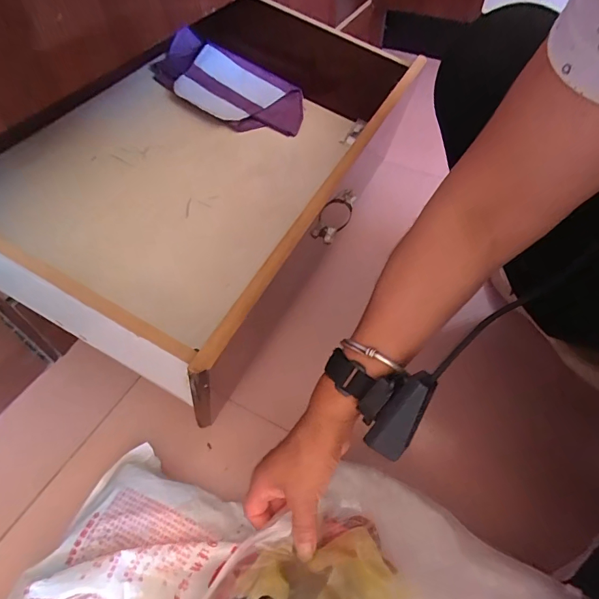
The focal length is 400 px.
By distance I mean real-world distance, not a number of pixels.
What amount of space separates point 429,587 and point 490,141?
1.168 ft

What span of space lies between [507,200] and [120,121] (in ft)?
1.873

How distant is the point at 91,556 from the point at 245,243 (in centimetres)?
38.5

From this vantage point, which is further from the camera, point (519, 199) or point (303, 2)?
point (303, 2)

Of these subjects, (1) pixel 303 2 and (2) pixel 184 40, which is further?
(1) pixel 303 2

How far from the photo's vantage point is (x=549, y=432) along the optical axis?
0.542m

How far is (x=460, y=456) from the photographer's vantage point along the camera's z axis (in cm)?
56.9

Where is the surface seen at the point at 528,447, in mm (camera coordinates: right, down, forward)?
(313, 201, 545)

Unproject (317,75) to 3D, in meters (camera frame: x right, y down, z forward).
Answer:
(0.030, -0.375, 0.669)

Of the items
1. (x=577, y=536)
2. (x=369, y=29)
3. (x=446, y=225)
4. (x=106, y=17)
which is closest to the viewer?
(x=446, y=225)

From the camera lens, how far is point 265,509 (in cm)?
36.7

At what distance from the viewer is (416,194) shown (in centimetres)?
79.4

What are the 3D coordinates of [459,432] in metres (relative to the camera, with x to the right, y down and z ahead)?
(0.231, 0.193, 0.580)

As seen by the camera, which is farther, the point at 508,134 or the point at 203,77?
the point at 203,77

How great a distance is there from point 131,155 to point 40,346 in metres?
0.300

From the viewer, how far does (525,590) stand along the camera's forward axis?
0.334 m

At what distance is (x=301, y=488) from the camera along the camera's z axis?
0.333 m

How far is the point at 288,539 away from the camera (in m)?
0.352

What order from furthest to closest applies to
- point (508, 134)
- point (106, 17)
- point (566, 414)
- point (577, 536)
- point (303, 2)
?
point (303, 2), point (106, 17), point (566, 414), point (577, 536), point (508, 134)

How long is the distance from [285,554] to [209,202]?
17.42 inches

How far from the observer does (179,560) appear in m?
0.363

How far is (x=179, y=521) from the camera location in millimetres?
394

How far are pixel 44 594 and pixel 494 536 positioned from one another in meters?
0.496
